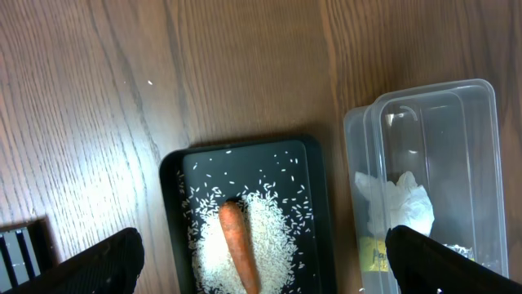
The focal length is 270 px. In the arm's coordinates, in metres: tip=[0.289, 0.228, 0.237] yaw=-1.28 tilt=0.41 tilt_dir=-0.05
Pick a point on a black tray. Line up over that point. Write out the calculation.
Black tray: pixel (250, 158)
Where the gripper would land: (234, 159)
Error right in the picture ≈ 0.020 m
Error up in the picture ≈ 0.001 m
Picture right, in the arm's axes = (cos(yaw), sin(yaw)) = (cos(-1.28), sin(-1.28)) = (0.287, -0.958)
Picture up, in the arm's axes = (-sin(yaw), cos(yaw)) = (0.958, 0.287)
Move = error right × picture right + error up × picture up = 0.020 × (0.287, -0.958) + 0.001 × (0.958, 0.287) = (0.007, -0.019) m
Goal = tip + move = (0.289, 0.228) + (0.007, -0.019) = (0.296, 0.209) m
Length of the move = √(0.007² + (-0.019)²) = 0.02025 m
Already lined up (within 0.02 m)? 0.02025 ≥ 0.02, so no
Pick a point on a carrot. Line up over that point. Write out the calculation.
Carrot: pixel (231, 216)
Where the gripper would land: (234, 159)
Error right in the picture ≈ -0.005 m
Error up in the picture ≈ -0.065 m
Picture right, in the arm's axes = (cos(yaw), sin(yaw)) = (cos(-1.28), sin(-1.28)) = (0.287, -0.958)
Picture up, in the arm's axes = (-sin(yaw), cos(yaw)) = (0.958, 0.287)
Move = error right × picture right + error up × picture up = -0.005 × (0.287, -0.958) + (-0.065) × (0.958, 0.287) = (-0.064, -0.014) m
Goal = tip + move = (0.289, 0.228) + (-0.064, -0.014) = (0.225, 0.214) m
Length of the move = √((-0.064)² + (-0.014)²) = 0.066 m
Already lined up (within 0.02 m)? 0.066 ≥ 0.02, so no
